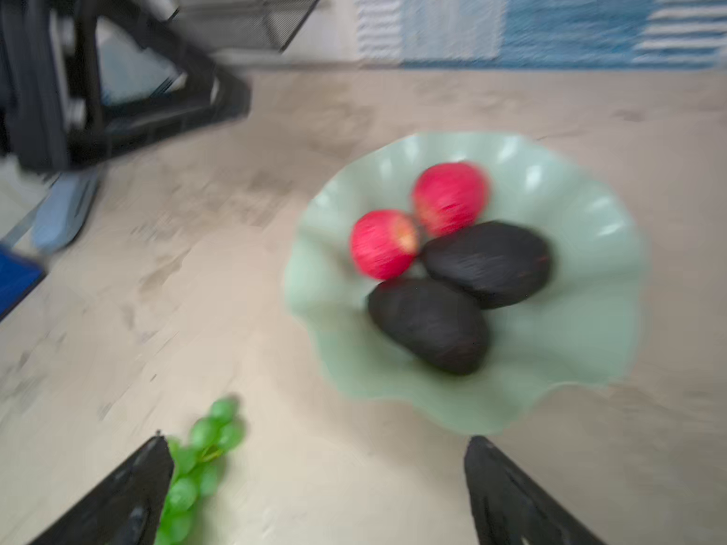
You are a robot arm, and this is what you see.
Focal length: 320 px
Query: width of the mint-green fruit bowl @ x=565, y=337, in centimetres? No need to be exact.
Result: 22 cm
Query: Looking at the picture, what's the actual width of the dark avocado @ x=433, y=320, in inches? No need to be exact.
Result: 2 in
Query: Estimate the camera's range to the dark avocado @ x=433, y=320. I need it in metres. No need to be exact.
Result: 0.21 m
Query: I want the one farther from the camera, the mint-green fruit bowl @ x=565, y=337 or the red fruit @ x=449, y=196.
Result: The red fruit
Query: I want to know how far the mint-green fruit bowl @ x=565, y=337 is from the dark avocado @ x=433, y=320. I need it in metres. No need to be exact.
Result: 0.08 m
